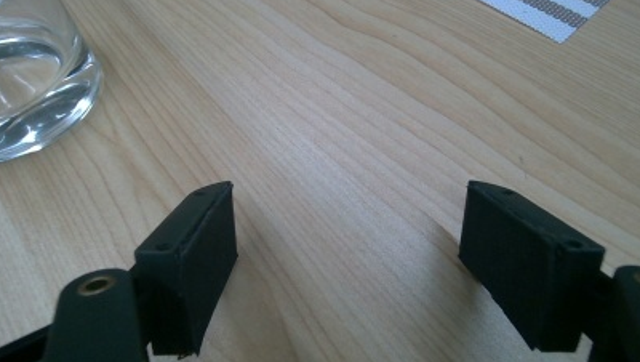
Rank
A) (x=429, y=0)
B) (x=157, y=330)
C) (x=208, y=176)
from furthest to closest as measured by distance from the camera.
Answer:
(x=429, y=0), (x=208, y=176), (x=157, y=330)

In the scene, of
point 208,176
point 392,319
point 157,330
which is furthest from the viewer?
point 208,176

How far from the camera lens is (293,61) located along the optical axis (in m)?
0.150

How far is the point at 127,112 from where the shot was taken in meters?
0.136

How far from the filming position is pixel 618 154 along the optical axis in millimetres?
128

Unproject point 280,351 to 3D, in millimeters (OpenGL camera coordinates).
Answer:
(-11, -47, -96)

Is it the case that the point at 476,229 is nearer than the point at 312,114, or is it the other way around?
the point at 476,229

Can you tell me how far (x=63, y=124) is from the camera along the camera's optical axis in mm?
129

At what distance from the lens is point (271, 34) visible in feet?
0.519

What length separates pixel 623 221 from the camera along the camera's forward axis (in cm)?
11.5

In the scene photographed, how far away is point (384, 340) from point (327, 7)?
0.484 feet

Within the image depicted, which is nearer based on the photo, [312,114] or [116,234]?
[116,234]

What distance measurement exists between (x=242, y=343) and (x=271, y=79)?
0.328ft

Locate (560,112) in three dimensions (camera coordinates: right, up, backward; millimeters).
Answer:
(96, 27, -137)

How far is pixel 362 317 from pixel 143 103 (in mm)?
116

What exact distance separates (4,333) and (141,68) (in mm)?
105

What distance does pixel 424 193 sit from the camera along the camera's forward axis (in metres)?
0.120

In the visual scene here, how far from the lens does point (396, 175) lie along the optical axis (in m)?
0.123

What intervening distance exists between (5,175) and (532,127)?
0.195 m

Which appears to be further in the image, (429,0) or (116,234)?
(429,0)

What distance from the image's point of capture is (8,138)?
0.121 m

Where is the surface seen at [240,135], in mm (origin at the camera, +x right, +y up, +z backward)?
(-30, 17, -131)
